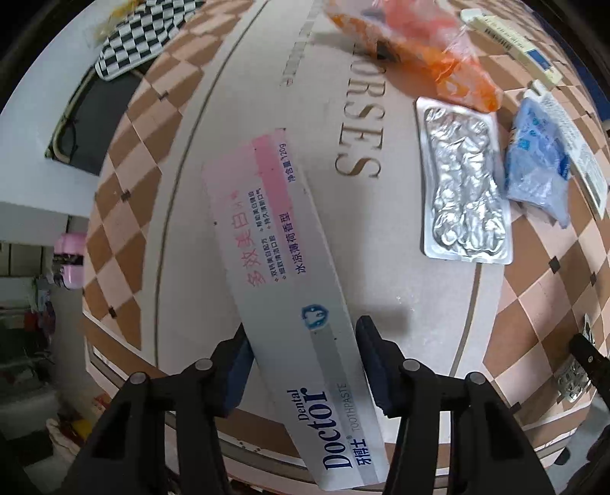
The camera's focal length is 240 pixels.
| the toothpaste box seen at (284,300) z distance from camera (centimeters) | 9.2 |
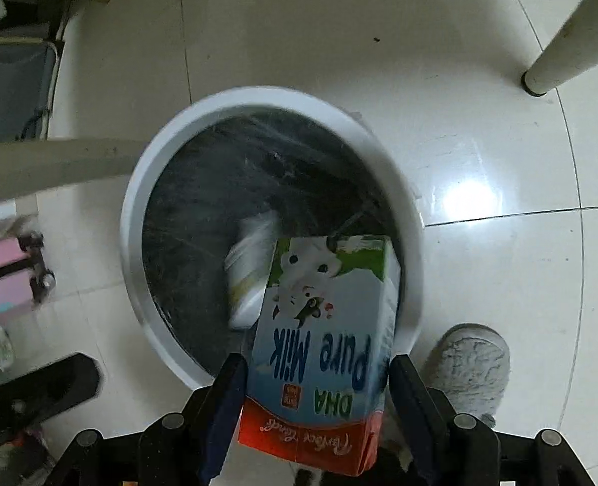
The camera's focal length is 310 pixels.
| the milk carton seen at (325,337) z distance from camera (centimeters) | 11.5 |
